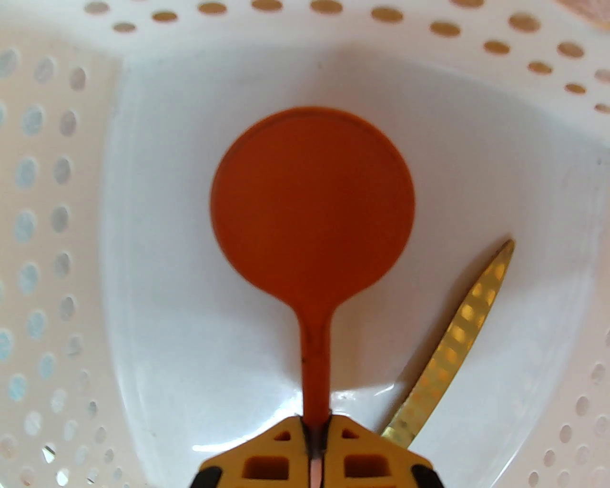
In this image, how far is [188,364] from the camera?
0.340 feet

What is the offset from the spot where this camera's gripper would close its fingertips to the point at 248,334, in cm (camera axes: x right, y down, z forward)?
(-2.1, -2.6, 0.9)

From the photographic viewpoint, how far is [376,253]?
0.218ft

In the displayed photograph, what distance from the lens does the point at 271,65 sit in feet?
0.25

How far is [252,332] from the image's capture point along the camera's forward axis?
98 millimetres

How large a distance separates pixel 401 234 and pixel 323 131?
27 millimetres

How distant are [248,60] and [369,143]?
48mm

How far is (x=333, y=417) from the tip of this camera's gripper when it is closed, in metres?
0.008

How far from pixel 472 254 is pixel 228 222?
7.0 centimetres

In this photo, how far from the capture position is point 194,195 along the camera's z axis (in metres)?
0.09

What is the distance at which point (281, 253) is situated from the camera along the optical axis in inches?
2.61

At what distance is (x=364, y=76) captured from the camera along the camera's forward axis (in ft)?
0.25

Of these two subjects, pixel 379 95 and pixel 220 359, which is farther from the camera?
pixel 220 359

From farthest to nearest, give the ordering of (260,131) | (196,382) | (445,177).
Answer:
1. (196,382)
2. (445,177)
3. (260,131)

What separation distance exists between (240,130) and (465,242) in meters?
0.07

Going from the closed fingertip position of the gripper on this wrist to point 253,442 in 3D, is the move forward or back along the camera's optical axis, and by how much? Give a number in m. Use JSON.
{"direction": "back", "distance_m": 0.019}

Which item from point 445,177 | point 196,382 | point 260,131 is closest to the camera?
point 260,131

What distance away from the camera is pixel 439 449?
0.354 feet

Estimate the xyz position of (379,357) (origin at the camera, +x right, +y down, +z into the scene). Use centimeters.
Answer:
(2.2, 3.1, 9.8)

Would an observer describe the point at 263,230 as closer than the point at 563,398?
Yes

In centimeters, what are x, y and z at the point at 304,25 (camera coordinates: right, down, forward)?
(-0.1, -6.7, 7.2)

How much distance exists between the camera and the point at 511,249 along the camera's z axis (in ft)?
0.28

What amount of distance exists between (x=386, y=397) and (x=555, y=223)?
0.277ft

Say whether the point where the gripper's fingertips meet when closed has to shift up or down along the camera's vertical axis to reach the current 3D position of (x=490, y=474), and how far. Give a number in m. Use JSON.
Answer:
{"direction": "down", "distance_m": 0.060}

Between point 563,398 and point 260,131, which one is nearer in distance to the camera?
point 260,131

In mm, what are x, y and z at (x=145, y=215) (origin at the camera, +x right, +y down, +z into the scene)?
(-52, -15, 91)

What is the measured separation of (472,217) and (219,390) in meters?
0.10
